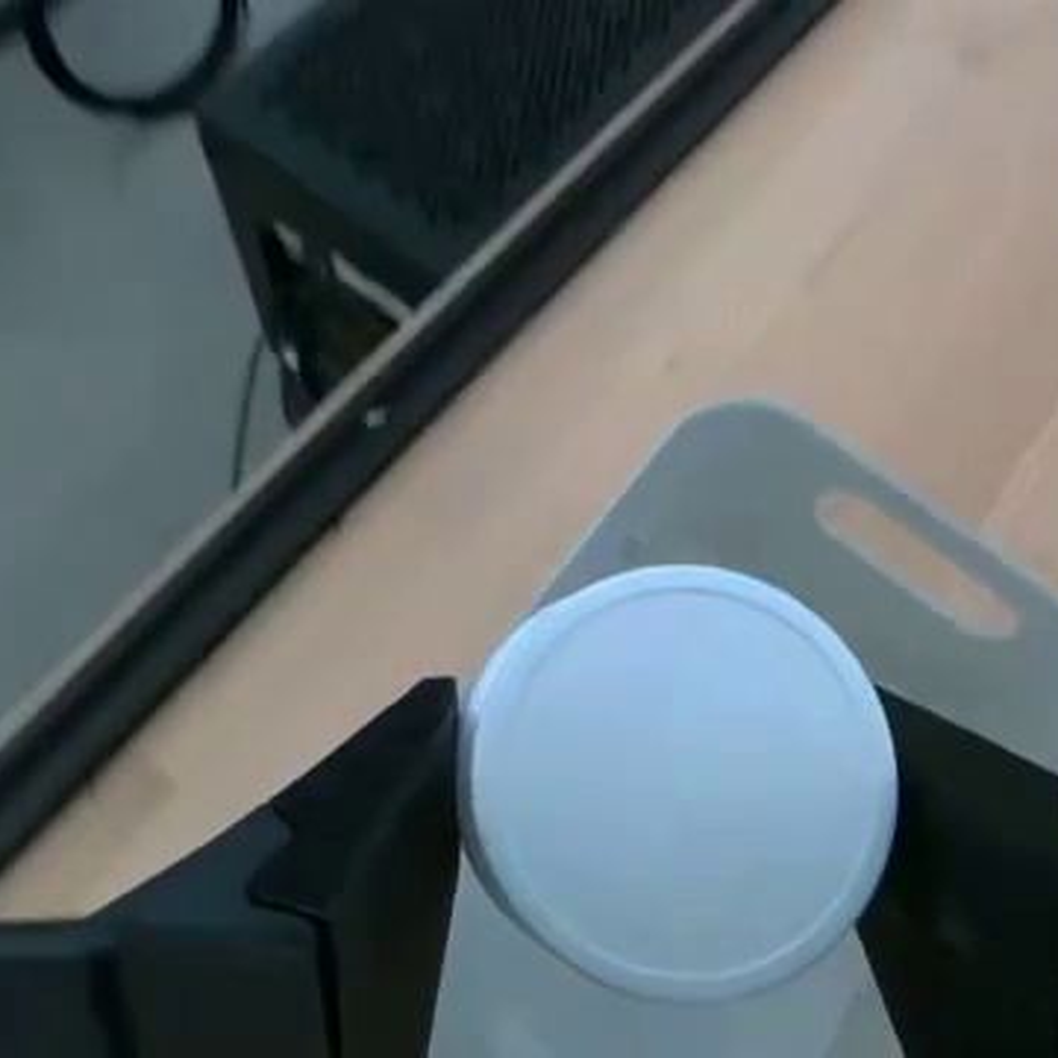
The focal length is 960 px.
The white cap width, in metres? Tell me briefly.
Roughly 0.037 m.

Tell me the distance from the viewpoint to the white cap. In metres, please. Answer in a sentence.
That's 0.078 m.

